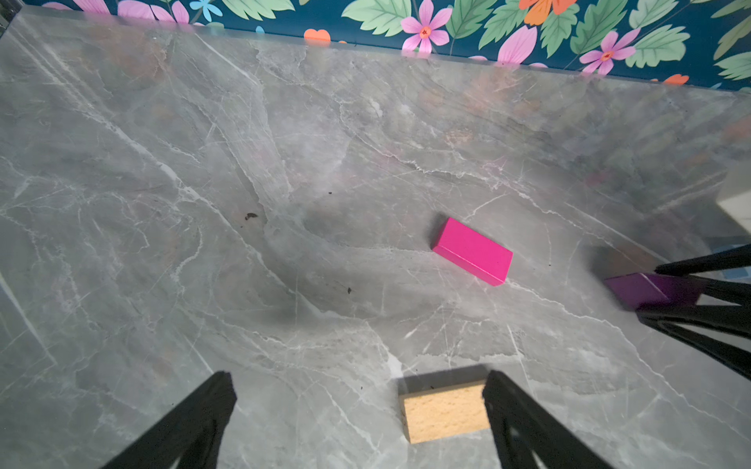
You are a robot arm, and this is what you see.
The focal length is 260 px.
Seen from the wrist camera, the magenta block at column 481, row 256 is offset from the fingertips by 0.097 m to the right.
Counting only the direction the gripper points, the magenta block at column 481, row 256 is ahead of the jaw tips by 0.126 m.
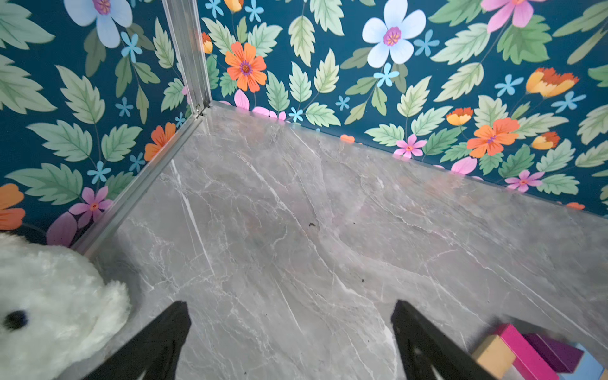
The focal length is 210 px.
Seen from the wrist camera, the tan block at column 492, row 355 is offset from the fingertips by 0.237 m to the right.
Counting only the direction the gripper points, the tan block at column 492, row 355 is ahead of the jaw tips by 0.081 m.
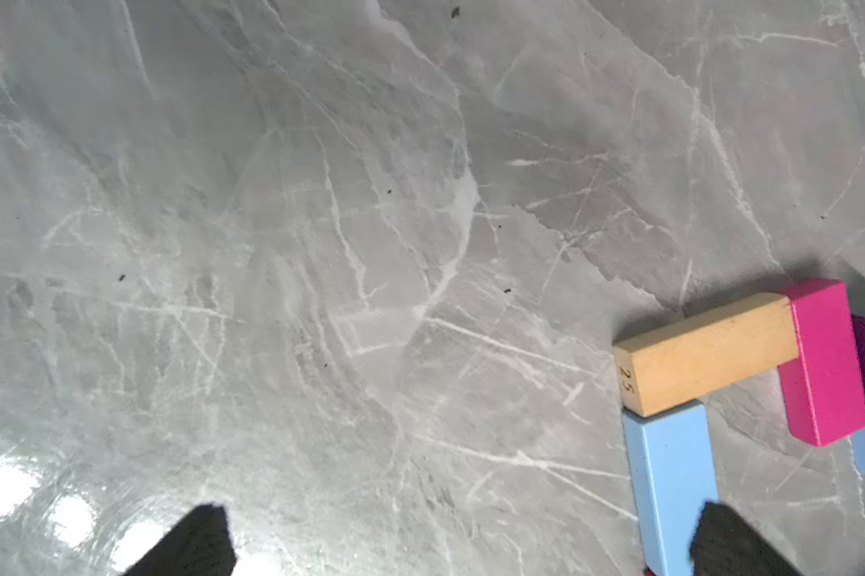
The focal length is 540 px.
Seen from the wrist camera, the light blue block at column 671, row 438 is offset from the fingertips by 0.075 m to the right.
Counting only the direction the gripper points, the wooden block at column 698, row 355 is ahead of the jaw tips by 0.104 m.
